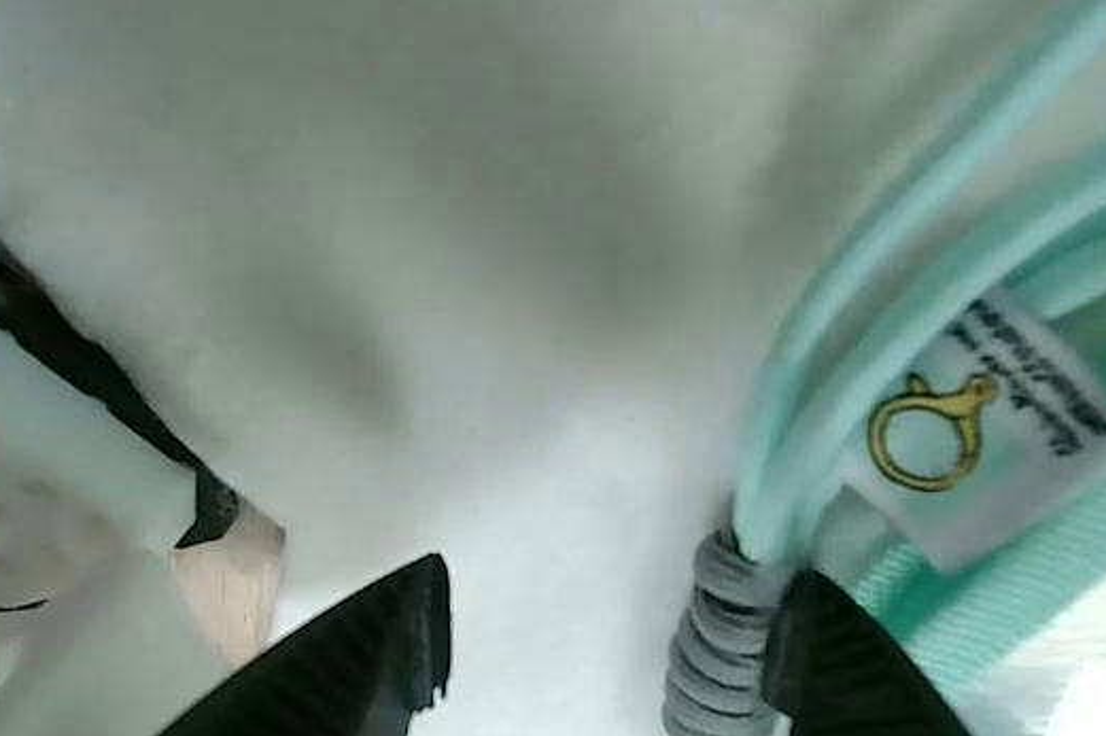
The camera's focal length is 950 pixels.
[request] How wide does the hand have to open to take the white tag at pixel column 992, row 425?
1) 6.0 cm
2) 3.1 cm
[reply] 2)
